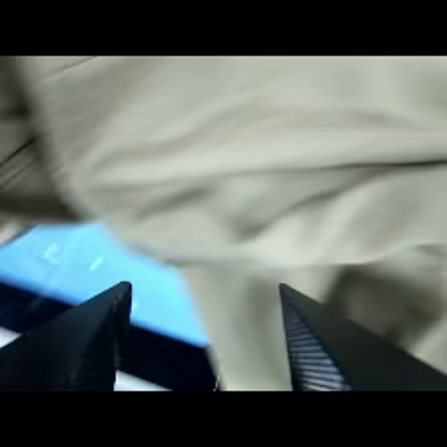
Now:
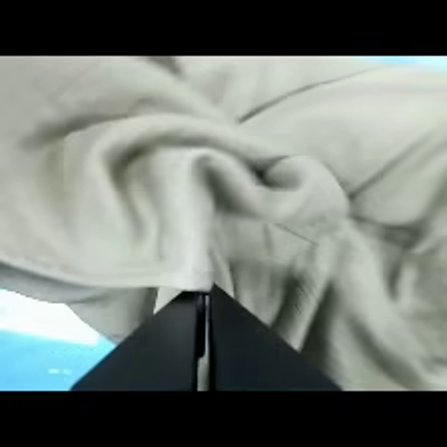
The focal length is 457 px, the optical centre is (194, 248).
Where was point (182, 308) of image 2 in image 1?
on the gripper
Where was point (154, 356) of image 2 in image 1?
on the gripper
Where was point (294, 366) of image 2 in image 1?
on the gripper
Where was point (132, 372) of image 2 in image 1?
on the gripper
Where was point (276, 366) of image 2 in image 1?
on the gripper
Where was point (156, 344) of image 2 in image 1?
on the gripper
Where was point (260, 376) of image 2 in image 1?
on the gripper
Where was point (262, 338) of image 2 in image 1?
on the gripper
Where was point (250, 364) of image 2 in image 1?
on the gripper
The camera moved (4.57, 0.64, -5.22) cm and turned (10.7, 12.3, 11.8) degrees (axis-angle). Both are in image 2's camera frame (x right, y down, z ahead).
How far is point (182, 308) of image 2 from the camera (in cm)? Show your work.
Match in image 1: it moves with the camera, so can't triangulate
Depth by eye ≈ 13.8 cm
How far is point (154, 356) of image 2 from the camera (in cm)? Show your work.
Match in image 1: it moves with the camera, so can't triangulate
Depth by eye ≈ 10.7 cm
